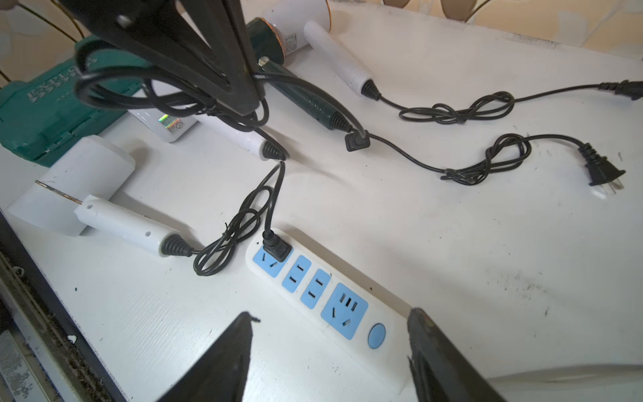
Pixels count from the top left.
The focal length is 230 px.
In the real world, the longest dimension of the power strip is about 18.4 cm.
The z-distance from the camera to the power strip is 22.0 cm.
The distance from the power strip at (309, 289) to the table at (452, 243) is 16.6 cm.
